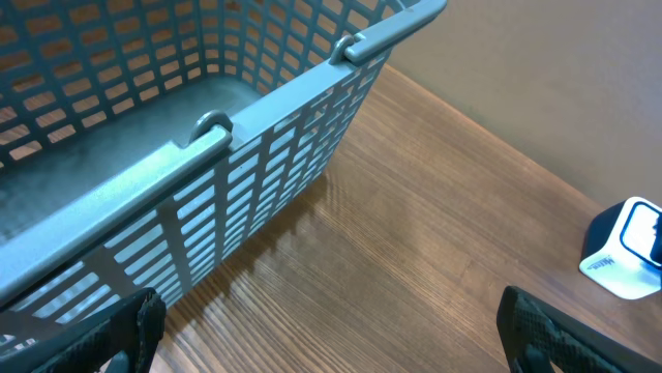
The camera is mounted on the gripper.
Checking: how far is the spot at pixel (190, 98) from my camera right now?
0.466 metres
the depth at the spot at pixel (424, 91)?
0.665 metres
Please determine how far apart the spot at pixel (190, 98) and the spot at pixel (499, 246) are.
0.493 metres
how far apart the spot at pixel (598, 16) and the spot at pixel (60, 87)
0.682 metres
